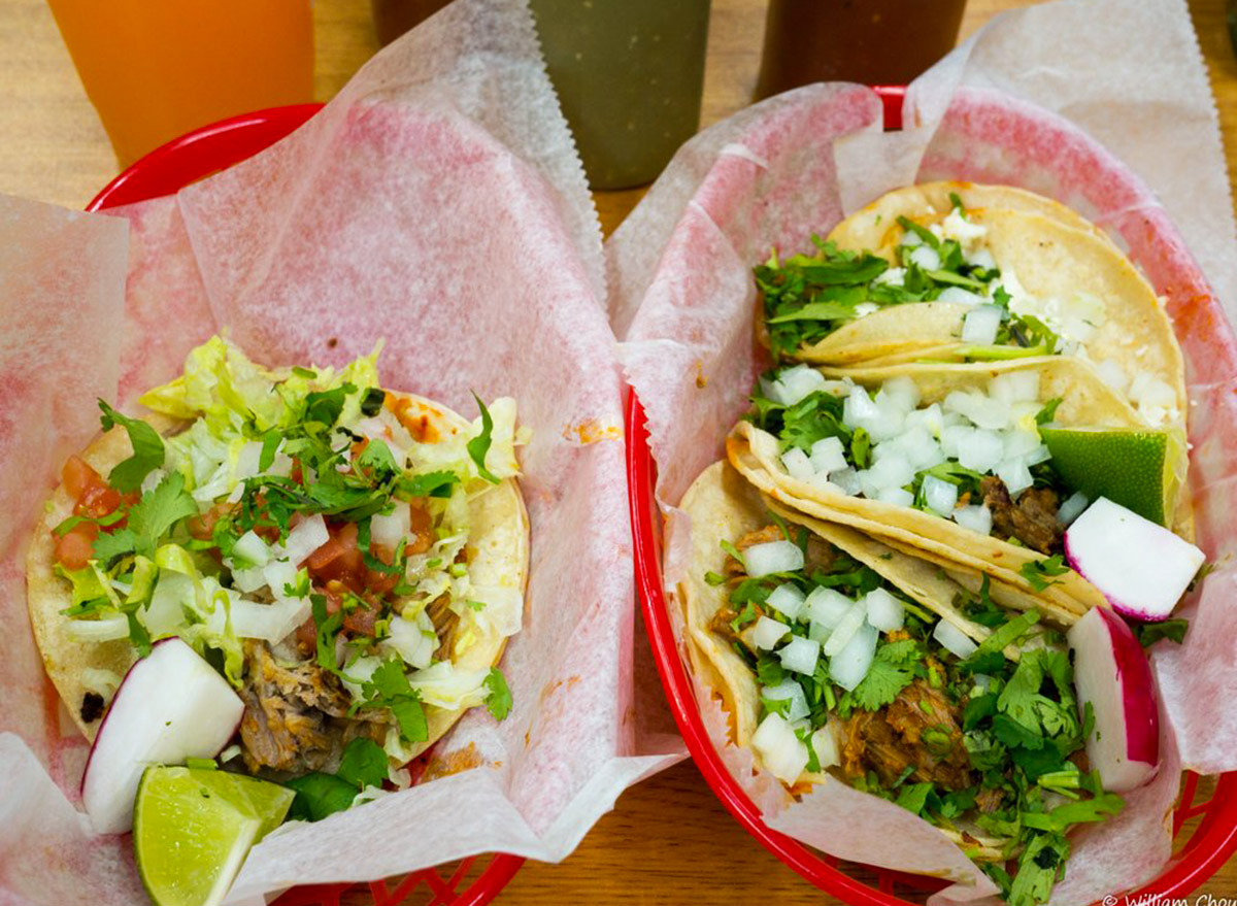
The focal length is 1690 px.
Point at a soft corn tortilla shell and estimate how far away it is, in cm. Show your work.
Pixel: (119, 655)
Endpoints: (26, 599), (527, 543)
Size in the image = √((527 − 26)² + (599 − 543)²) = 504 px
Real size ≈ 14.3 cm
Distance = focal length × real size / size in the image = 1690 × 14.3 / 504 = 48.0 cm
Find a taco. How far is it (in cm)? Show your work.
Pixel: (290, 557)
Endpoints: (33, 538), (524, 572)
Size in the image = √((524 − 33)² + (572 − 538)²) = 492 px
Real size ≈ 13.7 cm
Distance = focal length × real size / size in the image = 1690 × 13.7 / 492 = 47.1 cm
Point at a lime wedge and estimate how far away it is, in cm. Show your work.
Pixel: (1121, 466)
Endpoints: (1040, 437), (1180, 484)
Size in the image = √((1180 − 1040)² + (484 − 437)²) = 148 px
Real size ≈ 4.1 cm
Distance = focal length × real size / size in the image = 1690 × 4.1 / 148 = 46.8 cm
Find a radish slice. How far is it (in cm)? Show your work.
Pixel: (156, 728)
Endpoints: (87, 812), (208, 664)
Size in the image = √((208 − 87)² + (812 − 664)²) = 191 px
Real size ≈ 5.0 cm
Distance = focal length × real size / size in the image = 1690 × 5.0 / 191 = 44.2 cm
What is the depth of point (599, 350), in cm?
47.4
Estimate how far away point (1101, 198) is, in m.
0.541
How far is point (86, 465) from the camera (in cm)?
48.7
